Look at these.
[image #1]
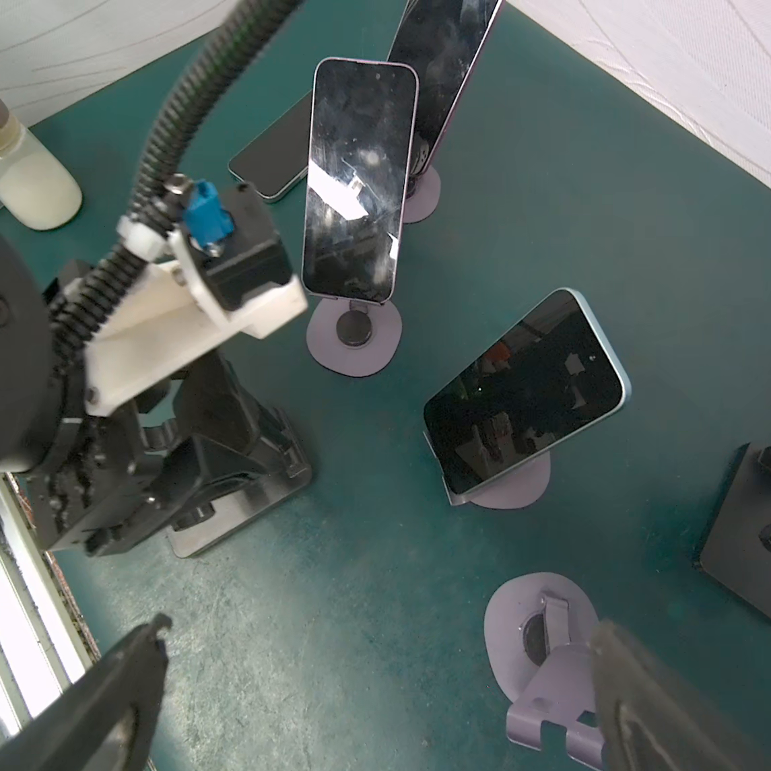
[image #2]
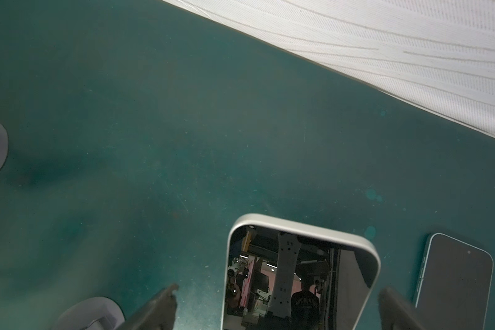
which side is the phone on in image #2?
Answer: right
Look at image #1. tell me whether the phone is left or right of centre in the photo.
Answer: right
